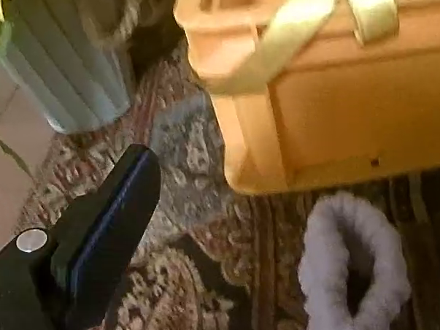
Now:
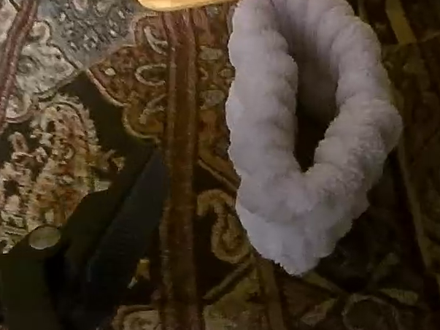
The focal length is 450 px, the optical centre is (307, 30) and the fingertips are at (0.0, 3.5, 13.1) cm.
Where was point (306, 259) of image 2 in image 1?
out of view
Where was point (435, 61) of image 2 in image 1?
out of view
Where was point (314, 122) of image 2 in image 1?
[358, 284]
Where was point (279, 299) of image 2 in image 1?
out of view
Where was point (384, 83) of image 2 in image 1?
[402, 266]
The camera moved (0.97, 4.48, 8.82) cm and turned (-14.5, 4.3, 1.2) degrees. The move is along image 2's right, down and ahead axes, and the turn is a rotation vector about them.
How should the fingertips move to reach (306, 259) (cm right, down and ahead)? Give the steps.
In image 1: out of view, so can't triangulate
Estimated depth ~ 12.6 cm
Right of the camera ~ 0.0 cm
Down from the camera ~ 7.1 cm
Offset = (right, down, depth) - fingertips = (0.0, 7.1, 12.6) - (0.0, 3.5, 13.1) = (0.0, 3.6, -0.5) cm
Between the fingers? no
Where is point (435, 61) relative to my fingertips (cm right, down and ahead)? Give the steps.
In image 1: out of view, so can't triangulate
Estimated depth ~ 18.9 cm
Right of the camera ~ 5.6 cm
Down from the camera ~ 1.4 cm
Offset = (right, down, depth) - fingertips = (5.6, 1.4, 18.9) - (0.0, 3.5, 13.1) = (5.6, -2.1, 5.8) cm
Between the fingers? no
